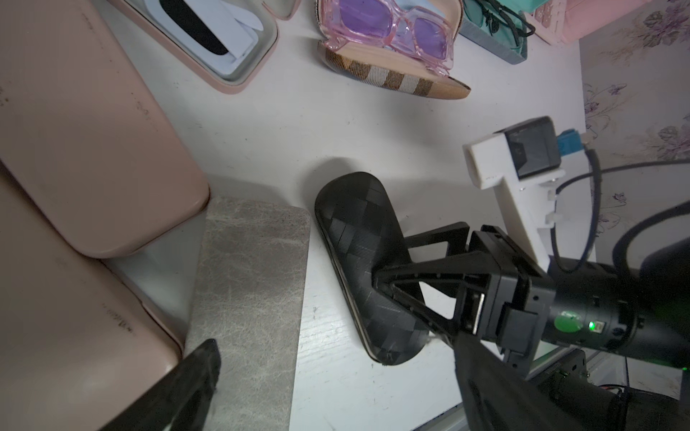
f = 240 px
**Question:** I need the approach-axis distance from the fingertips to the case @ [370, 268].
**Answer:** Approx. 9.3 centimeters

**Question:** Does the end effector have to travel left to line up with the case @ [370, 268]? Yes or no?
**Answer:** No

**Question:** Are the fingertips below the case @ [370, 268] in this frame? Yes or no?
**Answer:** Yes

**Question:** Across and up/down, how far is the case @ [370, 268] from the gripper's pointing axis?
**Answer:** Right by 2.3 centimeters and down by 3.8 centimeters

